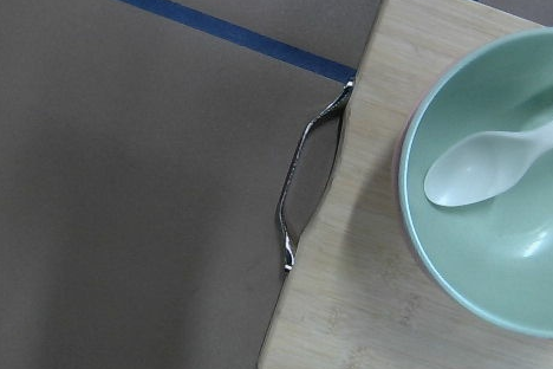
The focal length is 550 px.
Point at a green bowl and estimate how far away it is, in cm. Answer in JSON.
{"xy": [550, 259], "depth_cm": 28.1}
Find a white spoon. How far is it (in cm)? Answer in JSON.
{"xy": [486, 162], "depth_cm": 27.4}
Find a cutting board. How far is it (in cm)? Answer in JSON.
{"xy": [365, 332], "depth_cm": 31.3}
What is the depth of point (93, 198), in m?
0.316
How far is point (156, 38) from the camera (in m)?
0.313
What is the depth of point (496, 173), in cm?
27.4
